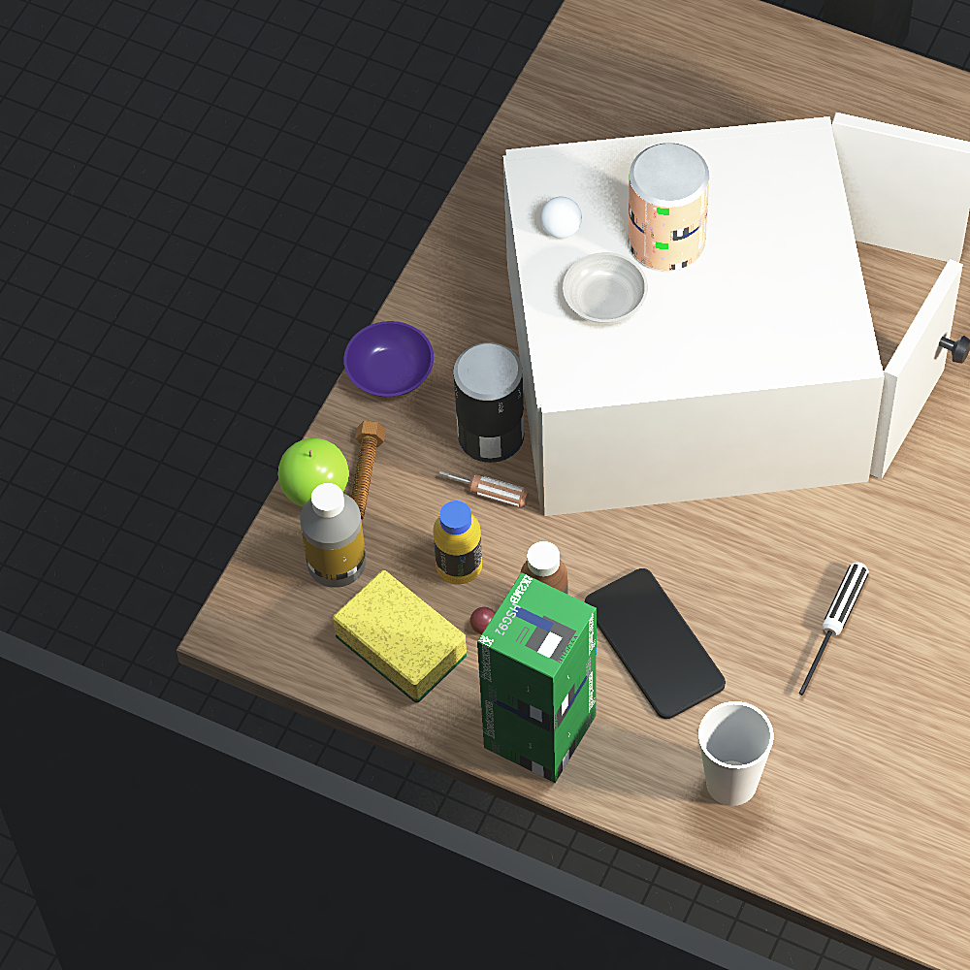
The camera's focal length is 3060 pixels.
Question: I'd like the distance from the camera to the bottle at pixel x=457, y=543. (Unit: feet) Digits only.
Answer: 9.5

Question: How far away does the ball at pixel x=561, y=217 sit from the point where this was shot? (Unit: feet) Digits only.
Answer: 9.5

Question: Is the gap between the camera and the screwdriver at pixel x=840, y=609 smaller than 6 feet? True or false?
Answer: False.

